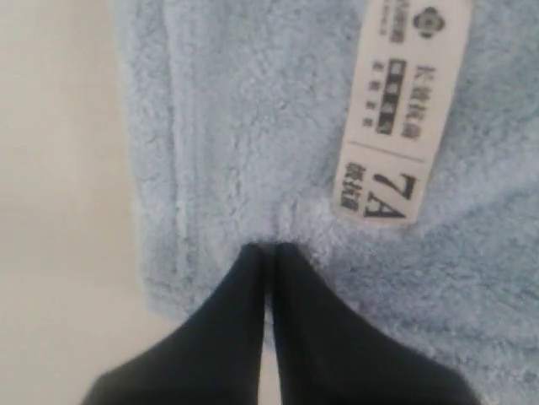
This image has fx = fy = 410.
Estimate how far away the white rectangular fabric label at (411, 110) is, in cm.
8.4
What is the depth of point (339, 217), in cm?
10.9
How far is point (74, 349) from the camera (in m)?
0.190
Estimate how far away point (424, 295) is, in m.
0.109
